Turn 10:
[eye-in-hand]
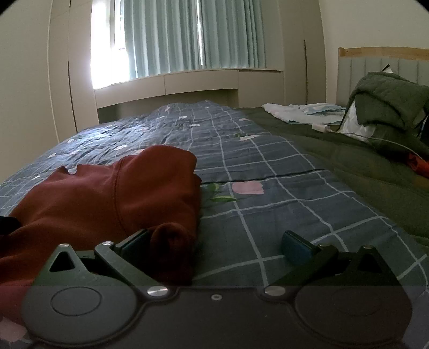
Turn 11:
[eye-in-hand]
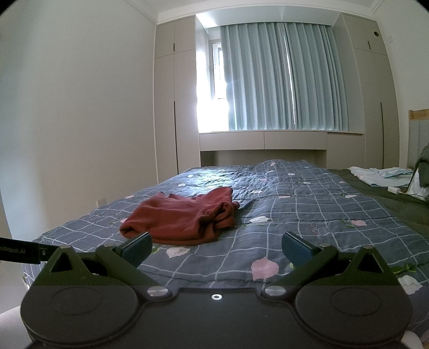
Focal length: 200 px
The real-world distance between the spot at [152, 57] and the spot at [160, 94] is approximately 20 inches.
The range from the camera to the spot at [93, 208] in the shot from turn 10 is 6 inches.
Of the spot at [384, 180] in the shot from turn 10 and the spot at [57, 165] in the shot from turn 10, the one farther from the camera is the spot at [57, 165] in the shot from turn 10.
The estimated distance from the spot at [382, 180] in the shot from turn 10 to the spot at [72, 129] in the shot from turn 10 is 90 inches.
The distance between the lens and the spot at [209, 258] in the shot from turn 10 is 6 inches.
